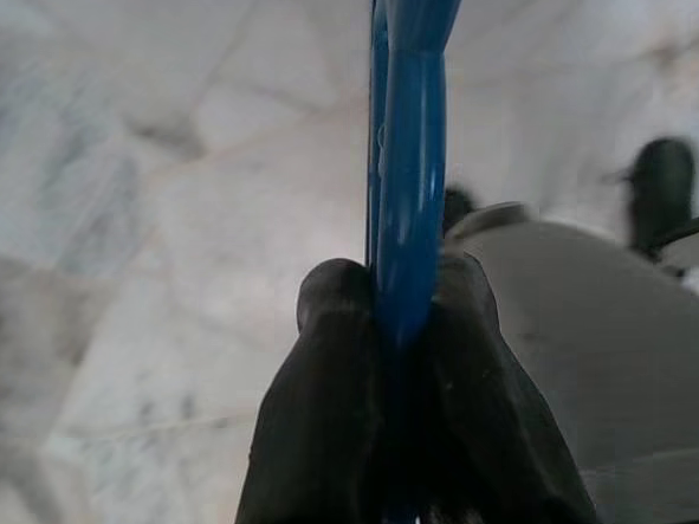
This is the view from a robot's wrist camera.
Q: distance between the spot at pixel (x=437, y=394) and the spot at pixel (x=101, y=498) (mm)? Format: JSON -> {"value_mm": 964}
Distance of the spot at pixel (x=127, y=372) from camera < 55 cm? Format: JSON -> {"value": false}
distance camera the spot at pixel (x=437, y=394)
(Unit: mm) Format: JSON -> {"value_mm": 61}
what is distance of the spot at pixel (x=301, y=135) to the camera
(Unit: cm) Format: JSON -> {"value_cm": 62.0}
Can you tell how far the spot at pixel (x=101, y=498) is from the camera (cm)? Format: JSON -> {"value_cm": 82.4}
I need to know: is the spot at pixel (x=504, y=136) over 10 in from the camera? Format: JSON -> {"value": true}
